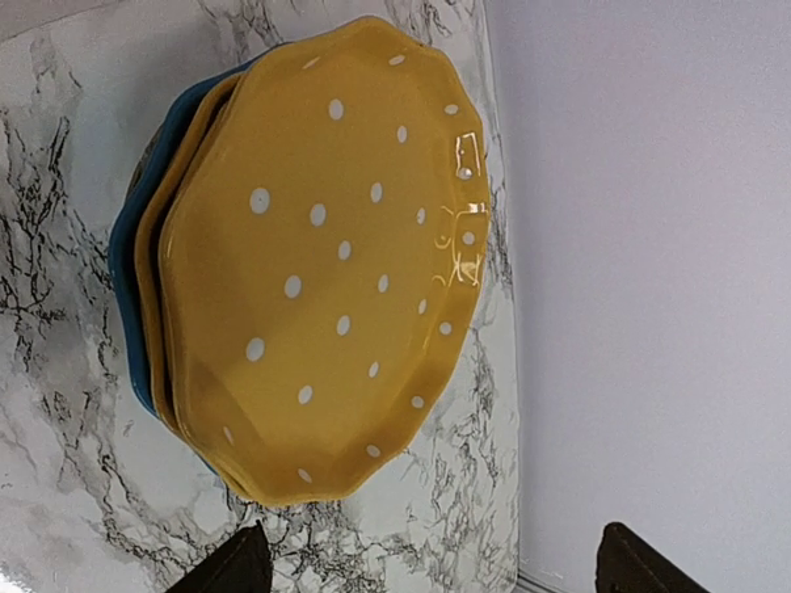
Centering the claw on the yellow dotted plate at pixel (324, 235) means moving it 1.5 inches left and 2.0 inches up.
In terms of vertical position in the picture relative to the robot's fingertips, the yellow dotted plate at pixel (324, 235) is further up.
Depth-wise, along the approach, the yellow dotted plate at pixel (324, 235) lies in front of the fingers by 3.5 inches.
